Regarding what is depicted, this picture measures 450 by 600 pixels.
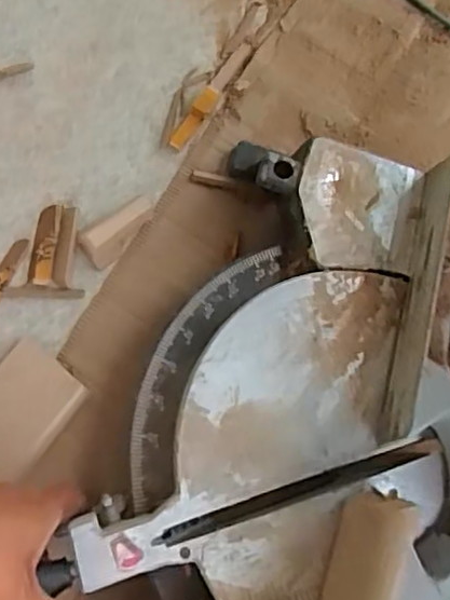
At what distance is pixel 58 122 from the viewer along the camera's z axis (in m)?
0.573

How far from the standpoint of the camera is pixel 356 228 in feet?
1.692

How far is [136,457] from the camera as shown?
19.48 inches

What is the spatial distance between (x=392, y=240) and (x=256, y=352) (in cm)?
13.6

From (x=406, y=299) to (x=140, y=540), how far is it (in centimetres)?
24.7

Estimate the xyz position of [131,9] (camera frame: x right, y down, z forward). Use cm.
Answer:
(-9.2, -29.0, 60.1)

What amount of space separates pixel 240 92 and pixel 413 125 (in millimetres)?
164

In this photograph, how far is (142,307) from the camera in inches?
21.98

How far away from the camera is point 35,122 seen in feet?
1.843

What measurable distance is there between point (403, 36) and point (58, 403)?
46.9 cm

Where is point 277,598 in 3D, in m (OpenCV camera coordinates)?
(0.028, 0.176, 0.473)

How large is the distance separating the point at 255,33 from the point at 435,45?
0.177 m

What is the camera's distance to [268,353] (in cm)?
49.5

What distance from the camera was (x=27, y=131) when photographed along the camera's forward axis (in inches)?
22.06

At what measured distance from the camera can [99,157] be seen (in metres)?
0.575

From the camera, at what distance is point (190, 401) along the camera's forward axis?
0.479 metres

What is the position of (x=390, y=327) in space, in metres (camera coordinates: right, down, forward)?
(0.116, 0.014, 0.511)

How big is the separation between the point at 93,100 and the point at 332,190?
0.787 ft
